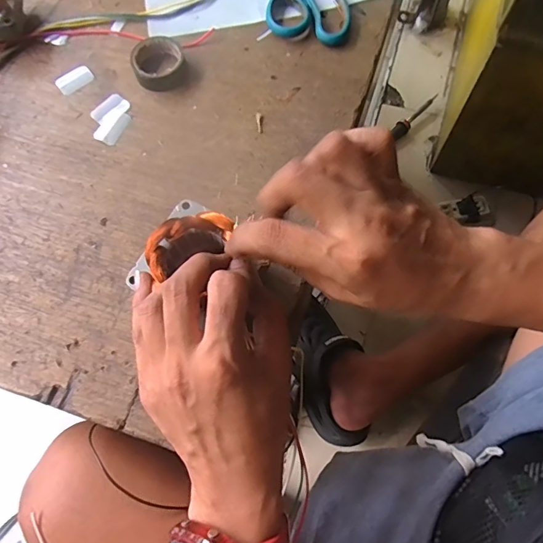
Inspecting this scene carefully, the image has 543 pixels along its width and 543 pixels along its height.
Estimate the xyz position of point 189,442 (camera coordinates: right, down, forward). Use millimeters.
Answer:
(-47, 98, 249)

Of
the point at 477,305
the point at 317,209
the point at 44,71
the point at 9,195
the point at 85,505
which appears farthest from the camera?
the point at 44,71

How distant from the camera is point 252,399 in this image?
0.24 m

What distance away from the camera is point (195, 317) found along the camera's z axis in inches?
9.40

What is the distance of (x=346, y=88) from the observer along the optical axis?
0.39 m

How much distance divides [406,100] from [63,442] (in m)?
0.98

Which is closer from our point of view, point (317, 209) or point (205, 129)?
point (317, 209)

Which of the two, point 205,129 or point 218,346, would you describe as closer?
point 218,346

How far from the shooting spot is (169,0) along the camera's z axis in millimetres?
434

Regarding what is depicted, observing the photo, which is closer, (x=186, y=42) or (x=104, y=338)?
(x=104, y=338)

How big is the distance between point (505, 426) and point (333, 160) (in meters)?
0.32

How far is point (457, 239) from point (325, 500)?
27.7 centimetres

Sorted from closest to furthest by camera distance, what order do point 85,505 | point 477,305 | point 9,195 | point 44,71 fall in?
1. point 477,305
2. point 85,505
3. point 9,195
4. point 44,71

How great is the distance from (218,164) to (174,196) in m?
0.05

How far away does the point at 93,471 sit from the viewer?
30.6 centimetres

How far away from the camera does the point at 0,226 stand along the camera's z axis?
1.174 ft

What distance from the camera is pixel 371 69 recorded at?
15.73 inches

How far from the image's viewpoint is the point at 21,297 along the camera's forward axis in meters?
0.34

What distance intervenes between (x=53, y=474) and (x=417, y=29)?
116.8 cm

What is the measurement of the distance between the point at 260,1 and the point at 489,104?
17.87 inches

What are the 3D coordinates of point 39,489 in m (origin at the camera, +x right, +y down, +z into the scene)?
(-0.164, 0.154, 0.309)

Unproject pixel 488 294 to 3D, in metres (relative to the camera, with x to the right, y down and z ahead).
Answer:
(0.126, 0.013, 0.254)

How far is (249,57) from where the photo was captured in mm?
412
